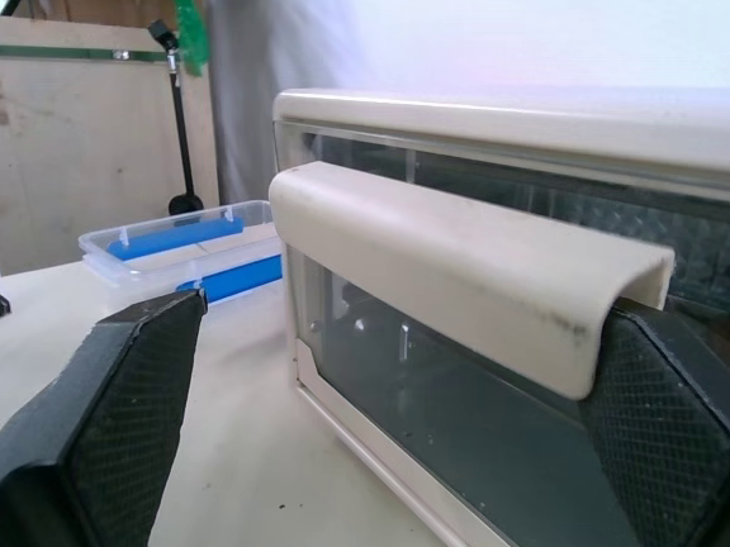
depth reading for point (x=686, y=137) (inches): 4.2
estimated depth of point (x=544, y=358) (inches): 3.5
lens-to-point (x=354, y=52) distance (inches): 32.1
